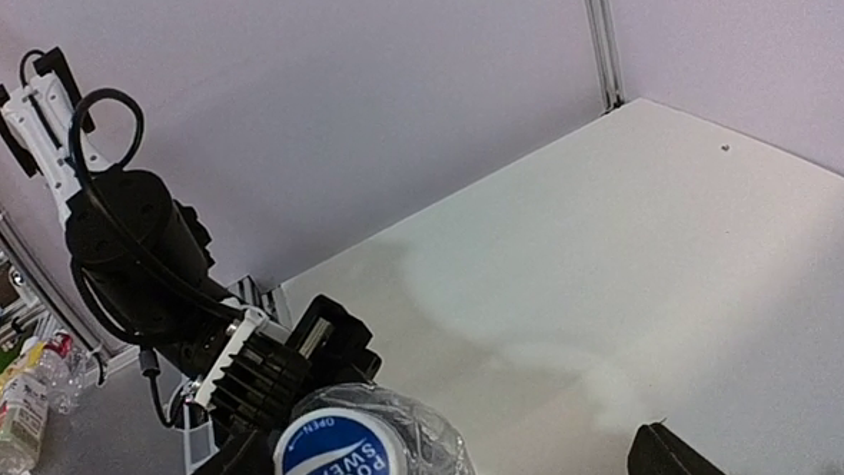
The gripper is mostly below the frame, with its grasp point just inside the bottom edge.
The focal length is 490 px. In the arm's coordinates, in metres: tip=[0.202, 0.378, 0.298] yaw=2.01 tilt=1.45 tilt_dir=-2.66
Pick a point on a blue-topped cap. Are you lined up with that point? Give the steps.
Blue-topped cap: pixel (339, 469)
Spot straight below the gripper: below the image
Offset right in the image ~ -0.025 m
Offset up in the image ~ 0.000 m
Image right, in the arm's axes = (cos(yaw), sin(yaw)) = (cos(2.01), sin(2.01)) = (-0.425, 0.905)
Image up, in the arm's axes = (-sin(yaw), cos(yaw)) = (-0.905, -0.425)
Move = offset right * image right + offset up * image up = -0.025 * (-0.425, 0.905) + 0.000 * (-0.905, -0.425) = (0.011, -0.023) m
Target = tip + move = (0.202, 0.378) + (0.011, -0.023) = (0.213, 0.355) m
Length of the move = sqrt(0.011**2 + (-0.023)**2) = 0.025 m
Lined up (within 0.02 m)? 0.025 >= 0.02, so no
